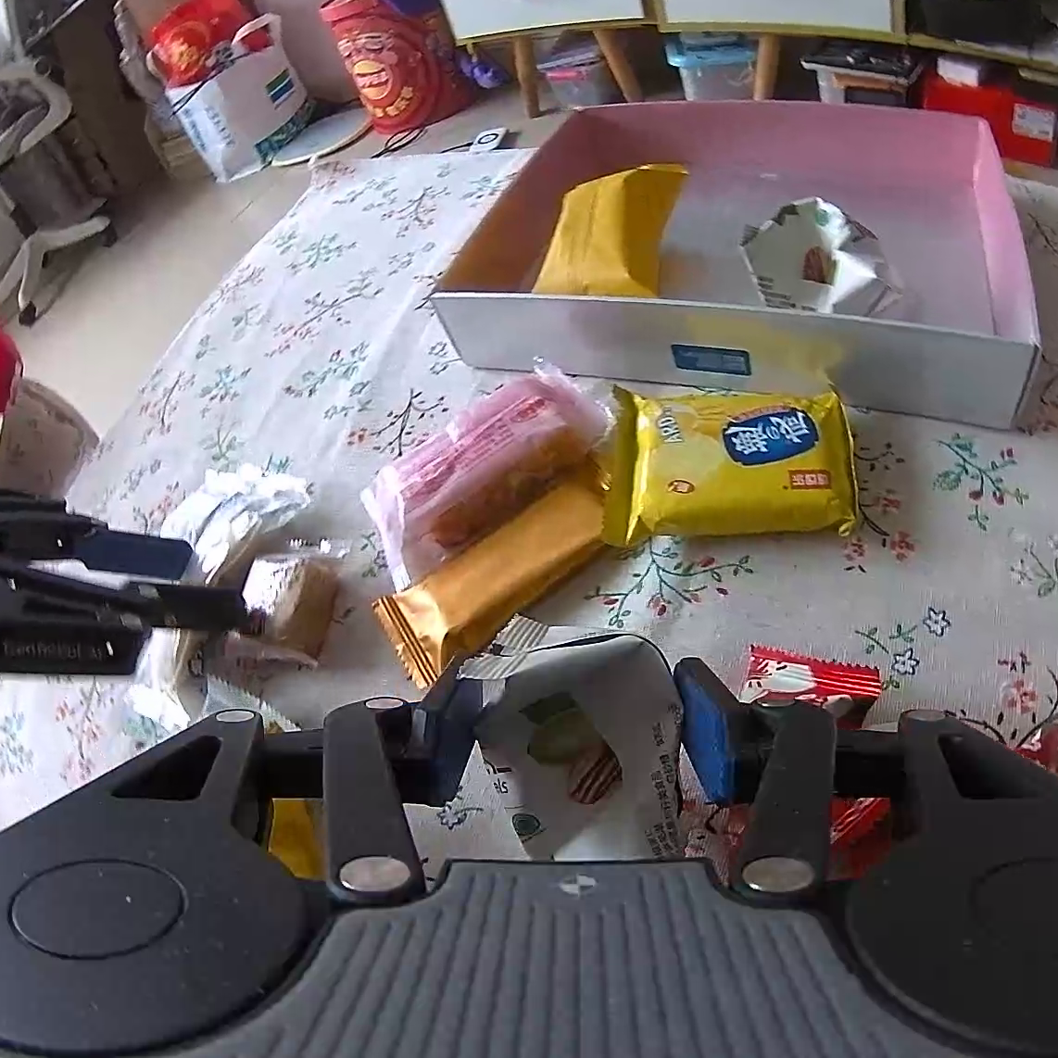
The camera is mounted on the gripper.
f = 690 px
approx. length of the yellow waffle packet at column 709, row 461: 8 cm
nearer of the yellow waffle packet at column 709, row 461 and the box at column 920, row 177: the yellow waffle packet
